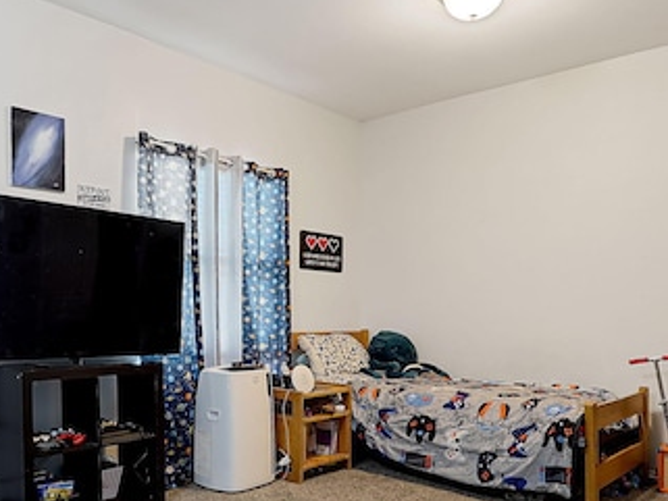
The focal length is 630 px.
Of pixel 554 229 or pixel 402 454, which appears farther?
pixel 554 229

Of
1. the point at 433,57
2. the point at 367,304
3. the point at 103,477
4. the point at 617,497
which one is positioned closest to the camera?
the point at 103,477

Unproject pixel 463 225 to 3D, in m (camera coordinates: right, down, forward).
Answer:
(0.91, -0.16, 4.84)

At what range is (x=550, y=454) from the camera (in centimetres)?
320

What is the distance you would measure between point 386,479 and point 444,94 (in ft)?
9.07

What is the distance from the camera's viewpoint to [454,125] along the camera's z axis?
4.94 metres

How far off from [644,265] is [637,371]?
2.13 feet

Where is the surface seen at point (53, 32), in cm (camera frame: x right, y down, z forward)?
(-146, -112, 322)

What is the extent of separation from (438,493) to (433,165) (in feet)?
8.19

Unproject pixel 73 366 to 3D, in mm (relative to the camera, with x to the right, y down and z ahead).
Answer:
(-1206, 539, 2743)

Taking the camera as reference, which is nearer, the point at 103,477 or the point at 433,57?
the point at 103,477

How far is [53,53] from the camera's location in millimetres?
3208

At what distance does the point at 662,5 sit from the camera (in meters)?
3.63

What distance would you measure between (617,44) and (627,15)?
40 cm

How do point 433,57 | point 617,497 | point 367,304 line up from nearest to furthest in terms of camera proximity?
point 617,497 → point 433,57 → point 367,304

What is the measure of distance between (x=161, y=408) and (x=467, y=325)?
246cm

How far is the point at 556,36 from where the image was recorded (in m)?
3.92

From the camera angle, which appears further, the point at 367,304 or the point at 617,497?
the point at 367,304

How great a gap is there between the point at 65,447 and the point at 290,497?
4.10 ft

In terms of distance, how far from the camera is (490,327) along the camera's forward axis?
463cm

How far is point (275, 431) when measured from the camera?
3767 mm

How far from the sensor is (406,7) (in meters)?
3.45

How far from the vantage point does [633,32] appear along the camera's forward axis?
395 centimetres
